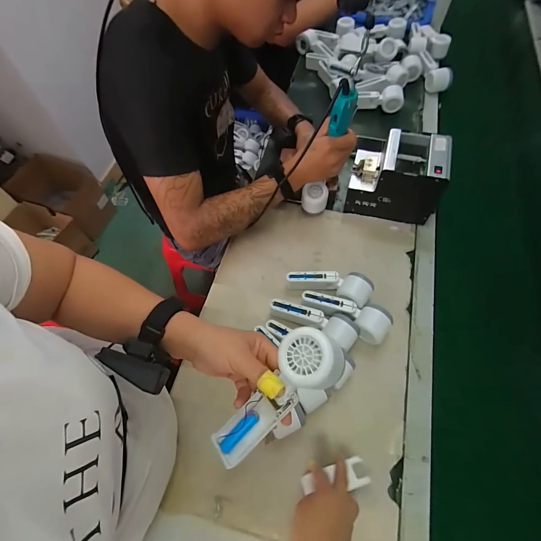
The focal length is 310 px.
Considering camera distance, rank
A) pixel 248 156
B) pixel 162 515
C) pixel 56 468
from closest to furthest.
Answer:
pixel 56 468 < pixel 162 515 < pixel 248 156

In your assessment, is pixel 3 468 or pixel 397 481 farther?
pixel 397 481

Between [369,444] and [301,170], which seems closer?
[369,444]

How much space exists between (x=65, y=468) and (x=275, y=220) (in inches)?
23.28

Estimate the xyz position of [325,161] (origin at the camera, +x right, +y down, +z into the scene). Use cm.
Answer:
(10.3, -20.4, 57.9)

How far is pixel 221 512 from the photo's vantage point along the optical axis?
47.1 centimetres

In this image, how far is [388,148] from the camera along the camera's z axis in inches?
24.50

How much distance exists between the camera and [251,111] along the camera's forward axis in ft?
4.55

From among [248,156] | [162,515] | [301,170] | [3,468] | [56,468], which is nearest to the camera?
[3,468]

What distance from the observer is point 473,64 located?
1137mm

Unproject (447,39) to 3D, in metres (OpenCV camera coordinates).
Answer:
(0.516, -0.675, 0.904)

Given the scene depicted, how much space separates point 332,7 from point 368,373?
1048 millimetres

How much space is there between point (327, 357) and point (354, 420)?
29.6 cm

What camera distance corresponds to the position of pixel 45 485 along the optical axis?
19.2 centimetres

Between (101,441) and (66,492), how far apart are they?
1.32 inches

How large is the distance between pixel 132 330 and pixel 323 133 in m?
0.48

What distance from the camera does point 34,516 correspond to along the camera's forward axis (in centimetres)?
18.3

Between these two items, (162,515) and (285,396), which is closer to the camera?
(285,396)

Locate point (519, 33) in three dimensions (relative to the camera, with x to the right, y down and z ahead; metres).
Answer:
(0.829, -0.787, 1.030)

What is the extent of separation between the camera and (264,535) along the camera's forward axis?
0.45 metres

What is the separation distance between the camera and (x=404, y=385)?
54.1cm

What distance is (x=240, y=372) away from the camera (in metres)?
0.32

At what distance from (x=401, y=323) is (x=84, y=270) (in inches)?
20.90
